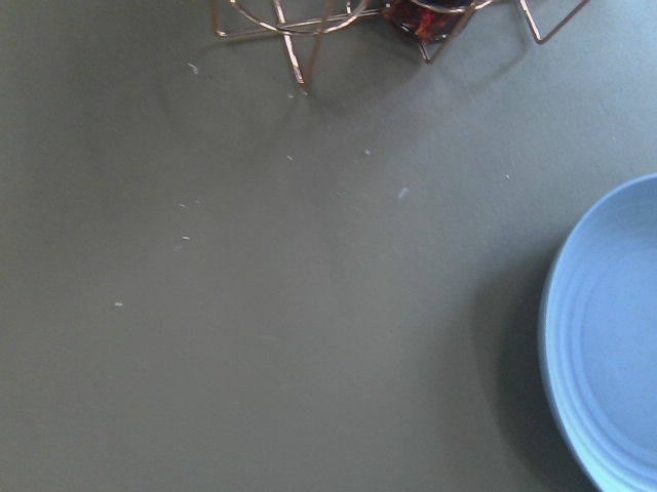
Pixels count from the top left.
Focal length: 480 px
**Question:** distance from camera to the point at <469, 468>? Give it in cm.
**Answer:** The depth is 27.2 centimeters.

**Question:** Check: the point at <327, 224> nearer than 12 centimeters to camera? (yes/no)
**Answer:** No.

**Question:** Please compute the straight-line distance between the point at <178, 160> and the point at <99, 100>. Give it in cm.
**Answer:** 5.6 centimeters or so.

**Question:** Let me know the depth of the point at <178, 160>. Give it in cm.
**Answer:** Maybe 27.4 centimeters.

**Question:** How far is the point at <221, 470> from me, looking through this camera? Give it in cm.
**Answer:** 24.7 centimeters or so.

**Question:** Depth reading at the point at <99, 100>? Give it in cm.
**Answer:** The camera is 27.2 centimeters from the point at <99, 100>.

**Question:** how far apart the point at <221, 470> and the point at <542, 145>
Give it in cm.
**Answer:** roughly 28.4 centimeters

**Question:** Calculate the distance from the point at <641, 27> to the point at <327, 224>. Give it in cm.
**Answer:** About 29.5 centimeters.

